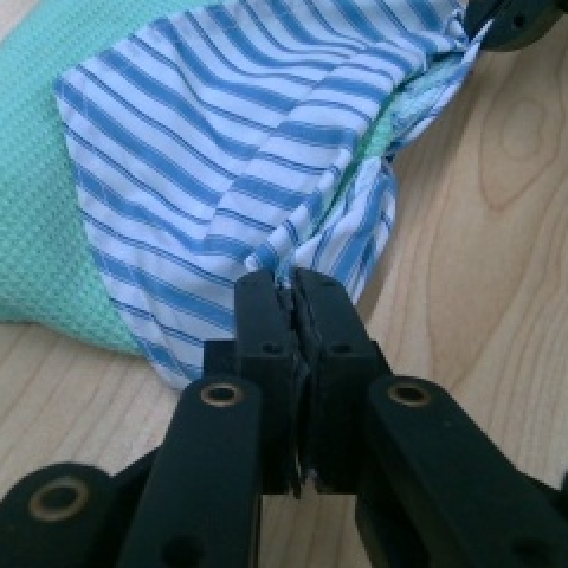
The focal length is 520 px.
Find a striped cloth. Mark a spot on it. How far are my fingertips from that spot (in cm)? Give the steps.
Where the fingertips would meet: at (273, 318), depth ≈ 11.4 cm
Striped cloth: at (230, 112), depth ≈ 15.0 cm
Forward = object depth − fingertip depth = 15.0 − 11.4 = 3.6 cm
Right of the fingertips ≈ -0.9 cm
Down from the fingertips ≈ -5.8 cm
Straight-line distance = √(forward² + right² + down²) = √(3.6² + (-0.9)² + (-5.8)²) = 6.9 cm
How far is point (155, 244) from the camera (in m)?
0.120
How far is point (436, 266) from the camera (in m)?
0.135
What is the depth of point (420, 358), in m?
0.125
